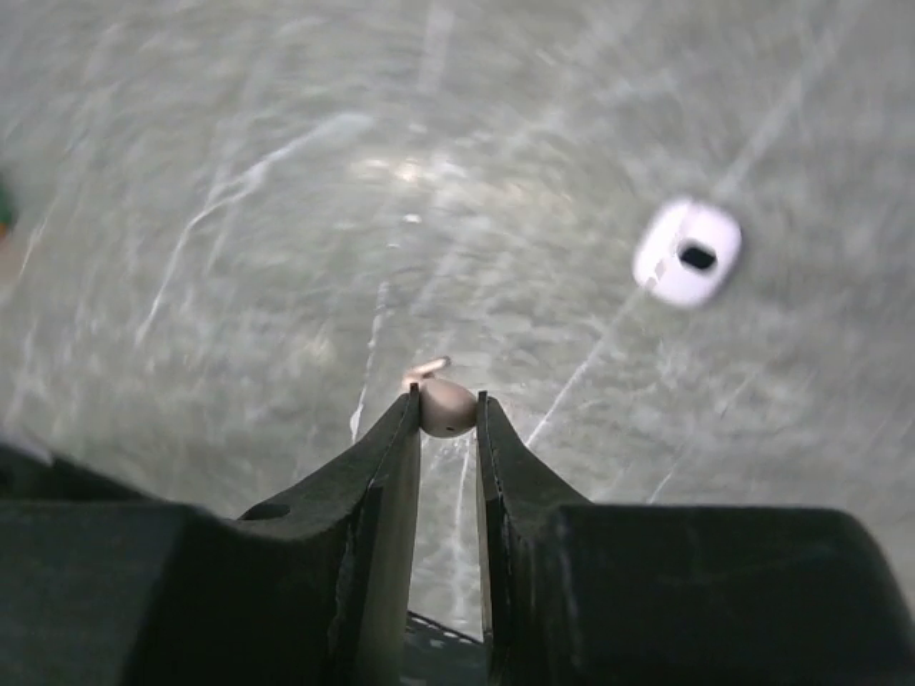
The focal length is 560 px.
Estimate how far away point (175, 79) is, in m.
0.40
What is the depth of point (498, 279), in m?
0.34
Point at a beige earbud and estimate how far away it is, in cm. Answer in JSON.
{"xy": [446, 403], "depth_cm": 14.7}
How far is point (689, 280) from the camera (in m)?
0.29
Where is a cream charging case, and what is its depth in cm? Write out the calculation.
Pixel: (684, 260)
Opposite edges: (664, 300), (711, 206)
Size in pixels = √((711 − 664)² + (300 − 206)²) = 105 px
Actual size ≈ 5.3 cm
Distance = focal length × actual size ÷ size in pixels = 560 × 5.3 ÷ 105 = 28.3 cm
